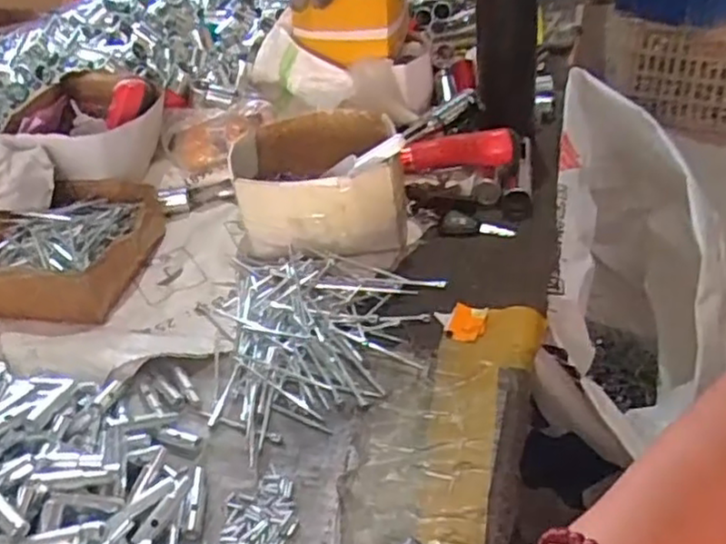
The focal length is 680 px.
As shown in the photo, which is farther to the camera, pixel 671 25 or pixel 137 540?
pixel 671 25

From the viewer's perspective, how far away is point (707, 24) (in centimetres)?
197.5

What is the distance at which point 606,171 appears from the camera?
895 millimetres

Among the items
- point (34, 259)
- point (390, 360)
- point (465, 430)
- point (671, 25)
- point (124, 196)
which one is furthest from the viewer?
point (671, 25)

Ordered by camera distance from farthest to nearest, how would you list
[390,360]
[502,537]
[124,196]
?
[124,196]
[390,360]
[502,537]

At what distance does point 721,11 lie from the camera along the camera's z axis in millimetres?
1923

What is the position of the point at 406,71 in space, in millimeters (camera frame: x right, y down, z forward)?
(51, -238, 808)

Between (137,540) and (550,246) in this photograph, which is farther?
(550,246)

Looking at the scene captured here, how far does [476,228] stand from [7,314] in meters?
0.462

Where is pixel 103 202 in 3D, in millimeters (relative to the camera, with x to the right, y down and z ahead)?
(-290, -77, 736)

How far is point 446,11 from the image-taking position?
1.128 m

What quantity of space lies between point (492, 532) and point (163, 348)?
30.3 cm

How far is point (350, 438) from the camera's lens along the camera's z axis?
0.478m

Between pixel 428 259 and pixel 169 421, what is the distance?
0.279 m

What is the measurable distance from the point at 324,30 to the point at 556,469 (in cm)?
60.0

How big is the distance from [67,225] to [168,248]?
0.346ft

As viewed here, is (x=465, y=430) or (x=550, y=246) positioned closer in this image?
(x=465, y=430)

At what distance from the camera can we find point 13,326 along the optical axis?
0.610 m

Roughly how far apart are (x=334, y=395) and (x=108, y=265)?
27.3 centimetres

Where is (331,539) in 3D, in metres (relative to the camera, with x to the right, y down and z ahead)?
(-0.020, 0.165, 0.417)

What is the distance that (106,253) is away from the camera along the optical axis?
0.632 metres

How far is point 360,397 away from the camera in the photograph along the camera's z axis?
0.507 meters

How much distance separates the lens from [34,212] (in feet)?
2.299
